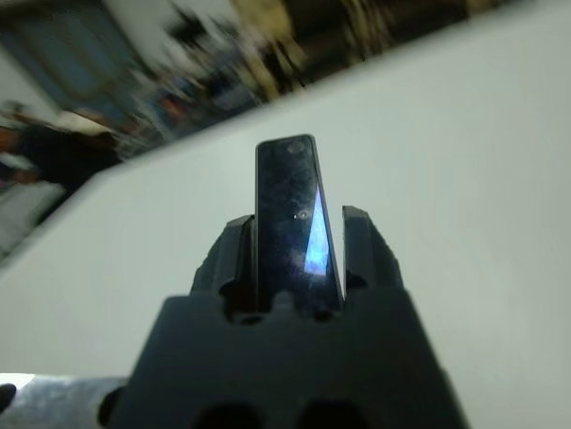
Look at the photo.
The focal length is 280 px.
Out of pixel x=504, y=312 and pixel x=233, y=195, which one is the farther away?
pixel x=233, y=195
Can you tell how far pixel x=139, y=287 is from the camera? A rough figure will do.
365mm
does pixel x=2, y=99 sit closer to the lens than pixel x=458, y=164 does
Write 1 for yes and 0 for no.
0
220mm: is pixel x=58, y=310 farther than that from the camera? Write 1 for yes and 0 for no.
1
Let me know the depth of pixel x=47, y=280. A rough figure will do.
525mm
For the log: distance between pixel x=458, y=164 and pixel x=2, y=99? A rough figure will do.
5112mm
